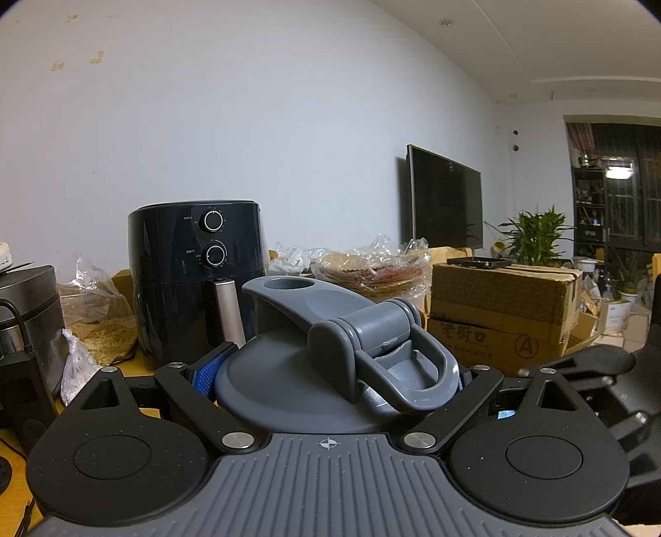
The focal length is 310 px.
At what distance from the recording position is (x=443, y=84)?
1.71 metres

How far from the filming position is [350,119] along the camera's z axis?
4.005 feet

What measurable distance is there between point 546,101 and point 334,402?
11.591ft

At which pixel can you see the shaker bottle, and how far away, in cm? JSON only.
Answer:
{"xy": [298, 384], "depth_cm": 9.0}

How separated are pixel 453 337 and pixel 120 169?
36.06 inches

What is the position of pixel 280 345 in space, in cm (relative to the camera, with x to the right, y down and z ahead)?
(-1.6, 2.3, 10.4)

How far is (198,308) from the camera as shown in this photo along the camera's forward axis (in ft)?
1.52

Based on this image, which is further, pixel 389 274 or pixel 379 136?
pixel 379 136

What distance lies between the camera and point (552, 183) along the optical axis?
7.587ft

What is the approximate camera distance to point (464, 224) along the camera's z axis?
1.78 metres

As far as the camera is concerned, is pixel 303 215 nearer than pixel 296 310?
No

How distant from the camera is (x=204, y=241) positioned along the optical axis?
0.46 metres

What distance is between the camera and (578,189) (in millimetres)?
2233

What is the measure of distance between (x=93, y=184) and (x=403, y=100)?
1511 mm

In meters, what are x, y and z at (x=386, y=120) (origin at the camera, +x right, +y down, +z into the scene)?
(0.293, -0.788, 1.372)

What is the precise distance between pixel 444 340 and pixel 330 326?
1.414 ft

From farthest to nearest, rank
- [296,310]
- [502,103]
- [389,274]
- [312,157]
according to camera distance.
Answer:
[502,103] → [312,157] → [389,274] → [296,310]

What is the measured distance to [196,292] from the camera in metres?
0.46
